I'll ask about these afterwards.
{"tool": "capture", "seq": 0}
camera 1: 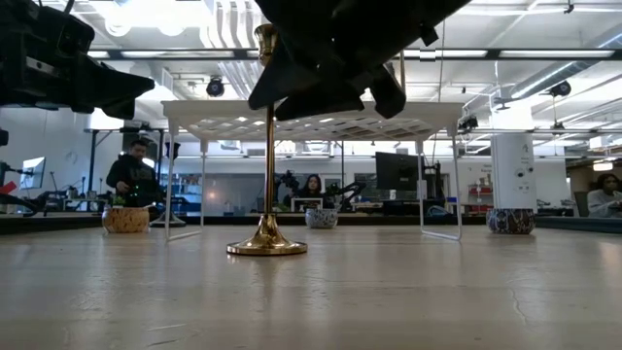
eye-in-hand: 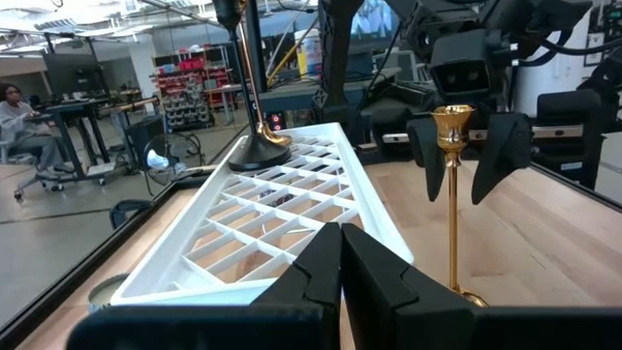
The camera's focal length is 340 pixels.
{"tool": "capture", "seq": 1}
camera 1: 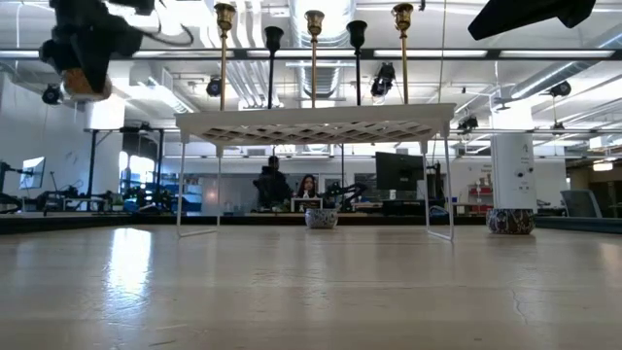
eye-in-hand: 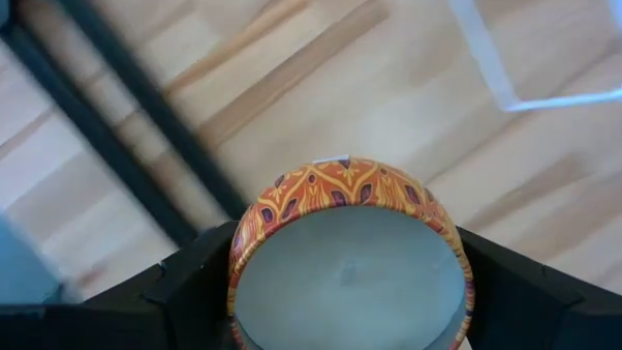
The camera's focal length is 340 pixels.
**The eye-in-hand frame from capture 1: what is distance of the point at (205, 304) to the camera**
roughly 0.08 m

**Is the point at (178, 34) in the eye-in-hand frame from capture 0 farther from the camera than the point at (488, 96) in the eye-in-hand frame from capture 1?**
yep

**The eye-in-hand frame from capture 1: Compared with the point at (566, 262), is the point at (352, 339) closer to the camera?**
yep

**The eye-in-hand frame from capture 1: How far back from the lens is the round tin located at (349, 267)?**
roughly 0.09 m

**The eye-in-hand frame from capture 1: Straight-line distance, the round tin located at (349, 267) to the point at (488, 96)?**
roughly 0.28 m

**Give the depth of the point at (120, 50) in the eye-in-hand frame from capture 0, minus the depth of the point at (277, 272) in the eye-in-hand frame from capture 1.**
3.99 m

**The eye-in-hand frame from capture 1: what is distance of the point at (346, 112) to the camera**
roughly 0.30 m

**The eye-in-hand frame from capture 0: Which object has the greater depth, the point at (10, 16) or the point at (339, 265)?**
the point at (10, 16)

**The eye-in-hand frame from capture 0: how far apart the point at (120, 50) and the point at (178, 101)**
roughly 0.92 m

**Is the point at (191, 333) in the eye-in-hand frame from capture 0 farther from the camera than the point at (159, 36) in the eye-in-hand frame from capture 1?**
nope

